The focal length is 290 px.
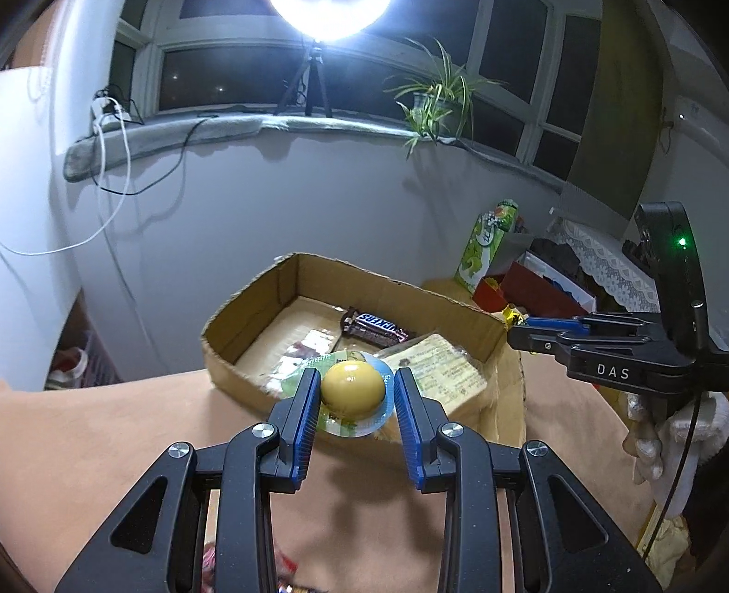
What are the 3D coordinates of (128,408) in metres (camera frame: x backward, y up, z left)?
(-0.175, -0.099, 0.211)

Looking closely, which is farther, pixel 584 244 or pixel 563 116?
pixel 563 116

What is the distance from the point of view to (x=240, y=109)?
94.0 centimetres

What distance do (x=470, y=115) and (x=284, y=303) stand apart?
62.4 centimetres

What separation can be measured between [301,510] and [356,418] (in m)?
0.123

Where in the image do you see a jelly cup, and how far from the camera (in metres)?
(353, 393), 0.107 metres

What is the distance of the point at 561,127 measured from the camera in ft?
4.623

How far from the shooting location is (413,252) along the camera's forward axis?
80.2 cm

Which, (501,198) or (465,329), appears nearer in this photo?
(465,329)

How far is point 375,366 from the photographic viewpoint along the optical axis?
130 mm

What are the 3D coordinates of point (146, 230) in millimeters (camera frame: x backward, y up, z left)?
(-448, 139, 444)

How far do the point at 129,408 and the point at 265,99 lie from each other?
1.278 metres

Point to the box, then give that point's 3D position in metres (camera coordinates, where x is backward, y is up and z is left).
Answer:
(252, 319), at (-0.266, -0.022, 0.111)

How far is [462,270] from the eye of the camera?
91.9 cm

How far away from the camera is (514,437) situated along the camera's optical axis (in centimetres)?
17.5

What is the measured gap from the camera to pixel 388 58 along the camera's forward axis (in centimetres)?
100.9

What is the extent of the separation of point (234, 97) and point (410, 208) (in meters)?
0.947

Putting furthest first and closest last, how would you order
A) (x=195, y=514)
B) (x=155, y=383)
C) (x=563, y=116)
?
(x=563, y=116), (x=155, y=383), (x=195, y=514)

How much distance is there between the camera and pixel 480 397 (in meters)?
0.230
